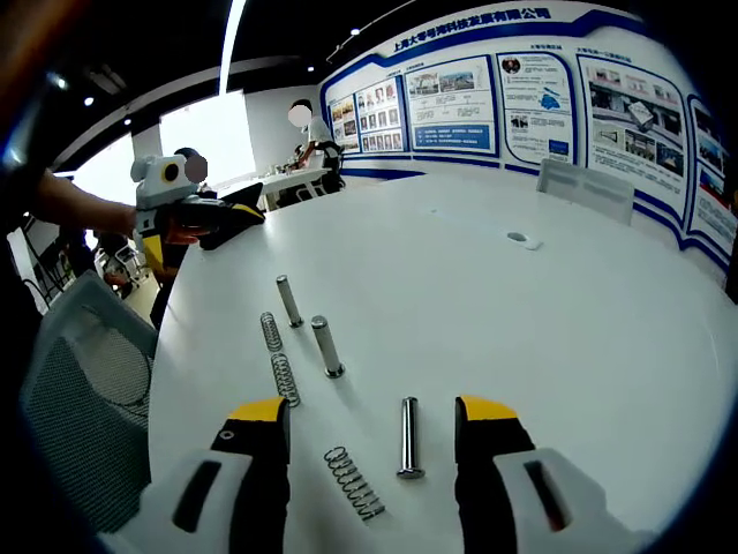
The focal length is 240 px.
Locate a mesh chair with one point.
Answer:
(80,391)

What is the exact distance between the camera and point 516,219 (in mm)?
473

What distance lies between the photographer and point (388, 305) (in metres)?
0.265

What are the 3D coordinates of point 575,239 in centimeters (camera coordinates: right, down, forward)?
(42.3, -9.6, 37.1)

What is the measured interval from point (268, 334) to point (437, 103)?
2.782 meters

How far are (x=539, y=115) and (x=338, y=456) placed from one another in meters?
2.307

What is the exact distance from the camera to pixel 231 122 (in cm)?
309.1

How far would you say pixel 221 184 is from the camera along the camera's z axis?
3492 millimetres

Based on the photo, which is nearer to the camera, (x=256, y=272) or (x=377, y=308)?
(x=377, y=308)

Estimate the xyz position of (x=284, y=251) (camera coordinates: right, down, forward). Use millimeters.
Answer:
(-167, -64, 433)

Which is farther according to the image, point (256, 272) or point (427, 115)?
point (427, 115)

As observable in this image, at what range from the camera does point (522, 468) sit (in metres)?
0.045

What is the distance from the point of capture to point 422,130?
93.26 inches

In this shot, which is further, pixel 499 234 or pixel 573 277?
pixel 499 234

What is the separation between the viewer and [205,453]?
0.167 ft

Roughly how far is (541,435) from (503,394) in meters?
0.048

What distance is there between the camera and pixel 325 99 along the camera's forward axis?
361.8 cm

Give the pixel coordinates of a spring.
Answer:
(352, 480)

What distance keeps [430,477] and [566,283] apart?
0.974ft
